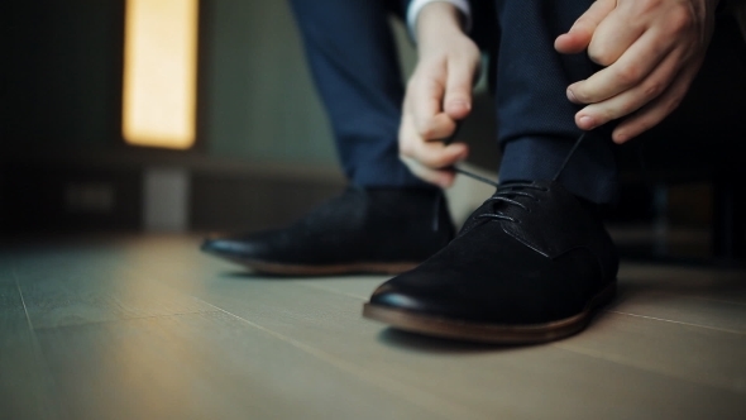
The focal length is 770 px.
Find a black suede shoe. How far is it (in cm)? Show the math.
Location: (510, 272)
Edge pixels: (371, 318), (608, 237)
Span in the image = √((608 − 371)² + (318 − 237)²) = 250 px
True span ≈ 24.8 cm
Depth = focal length × true span / span in the image = 770 × 24.8 / 250 = 76.4 cm
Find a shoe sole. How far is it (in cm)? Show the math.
Location: (487, 329)
Edge pixels: (366, 316), (611, 299)
Span in the image = √((611 − 366)² + (316 − 299)²) = 246 px
True span ≈ 22.3 cm
Depth = focal length × true span / span in the image = 770 × 22.3 / 246 = 69.8 cm
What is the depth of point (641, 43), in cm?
77.3
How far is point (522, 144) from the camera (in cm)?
85.6
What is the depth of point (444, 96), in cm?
99.2
